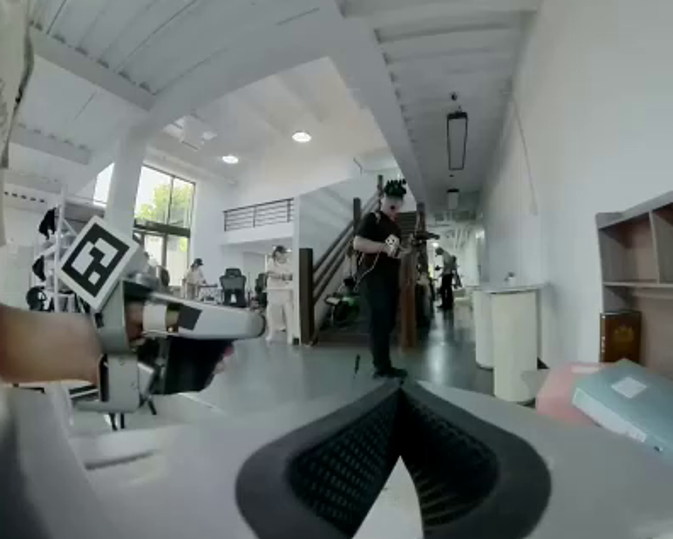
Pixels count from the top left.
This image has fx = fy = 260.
brown book pixel - 621,335
more distant: the spot at 469,152 or the spot at 186,305 - the spot at 469,152
the spot at 503,339-to-spot at 507,90 depth gap - 1.3 feet
